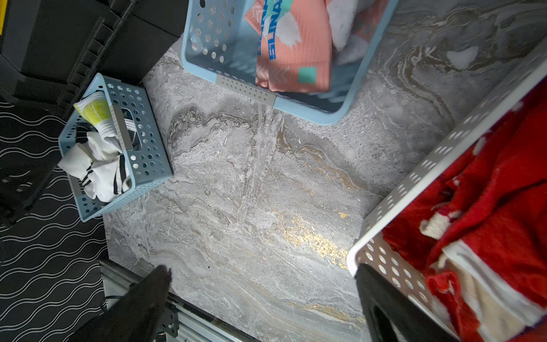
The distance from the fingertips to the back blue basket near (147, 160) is 14.1 in.
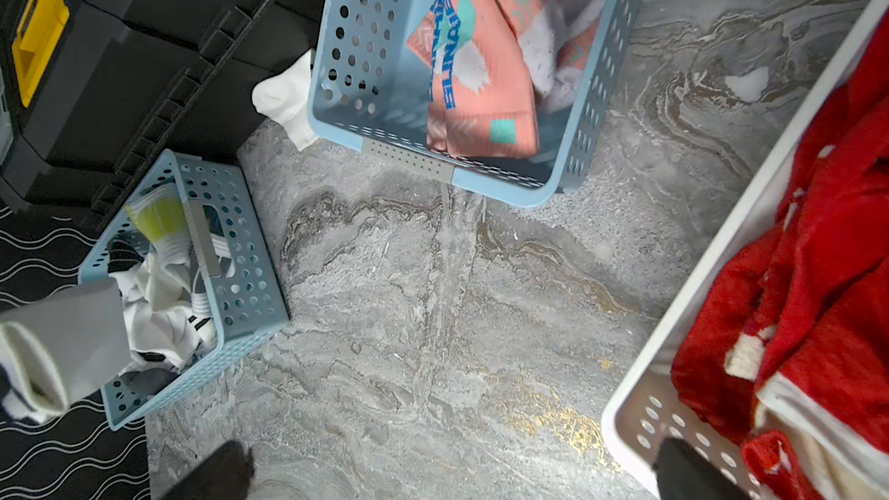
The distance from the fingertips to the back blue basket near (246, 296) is 15.8 in.
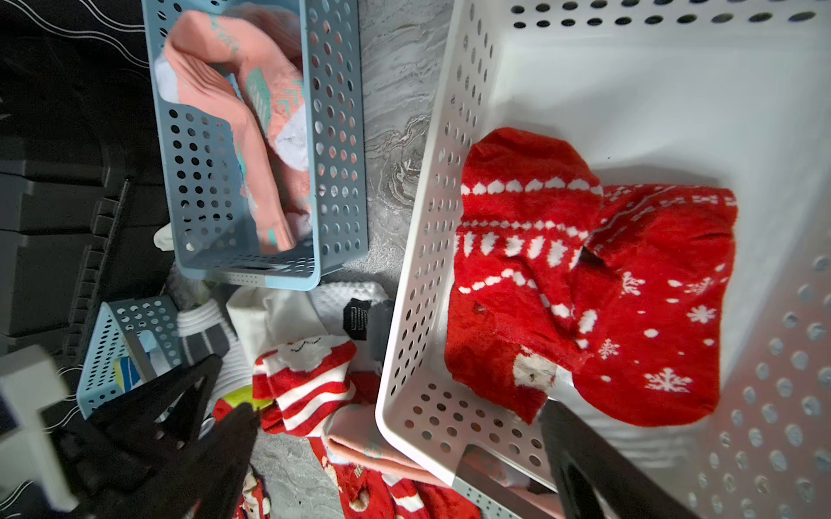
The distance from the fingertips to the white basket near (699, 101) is 9.4 in.
